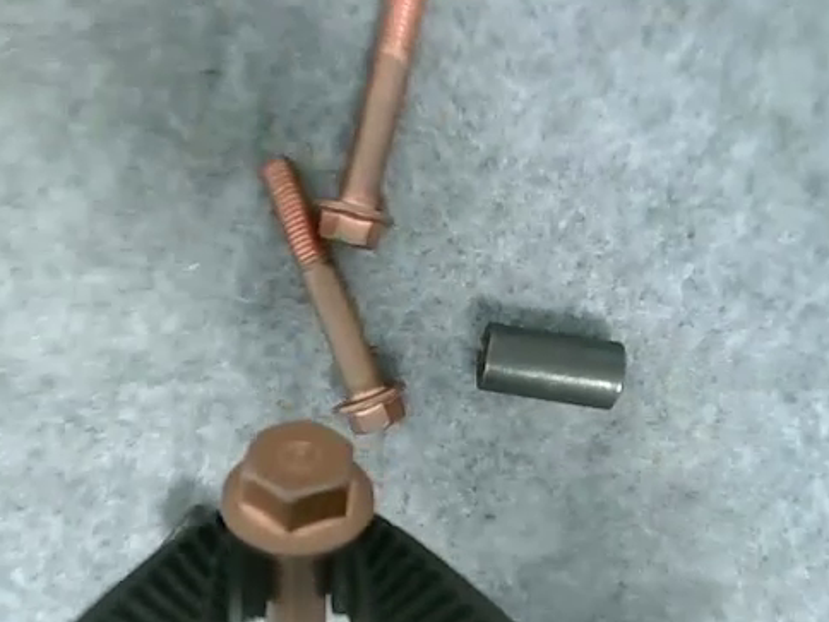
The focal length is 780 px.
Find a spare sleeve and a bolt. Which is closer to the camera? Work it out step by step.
Spare sleeve: at (554, 365), depth: about 17.8 cm
Bolt: at (295, 496), depth: about 11.0 cm
Depths: 11.0 < 17.8
Answer: bolt
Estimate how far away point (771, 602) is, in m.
0.214
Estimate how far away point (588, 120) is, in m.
0.175
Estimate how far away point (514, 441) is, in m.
0.202
